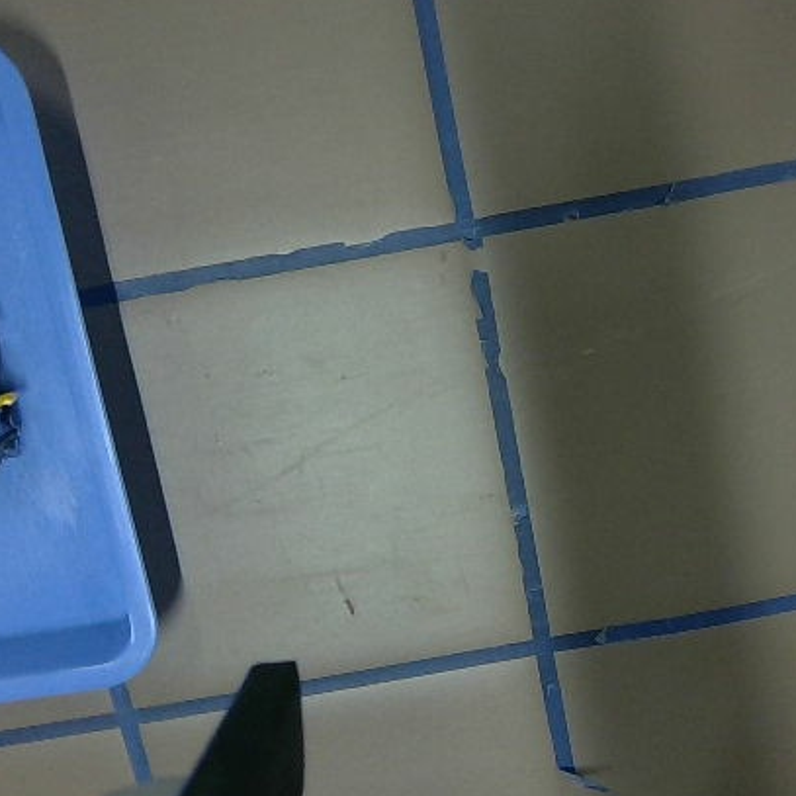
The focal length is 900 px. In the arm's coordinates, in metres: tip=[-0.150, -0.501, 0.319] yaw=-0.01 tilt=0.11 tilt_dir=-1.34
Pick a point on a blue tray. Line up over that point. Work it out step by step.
Blue tray: at (10, 593)
Going straight down, the gripper lands at: (507, 331)
Error right in the picture ≈ -0.273 m
Error up in the picture ≈ -0.141 m
Picture right, in the arm's axes = (cos(yaw), sin(yaw)) = (cos(-0.01), sin(-0.01)) = (1.000, -0.010)
Picture up, in the arm's axes = (-sin(yaw), cos(yaw)) = (0.010, 1.000)
Move = error right × picture right + error up × picture up = -0.273 × (1.000, -0.010) + (-0.141) × (0.010, 1.000) = (-0.274, -0.138) m
Target = tip + move = (-0.150, -0.501) + (-0.274, -0.138) = (-0.424, -0.639) m
Distance to move = √((-0.274)² + (-0.138)²) = 0.307 m
Lined up before moving (within 0.02 m)? 0.307 ≥ 0.02, so no
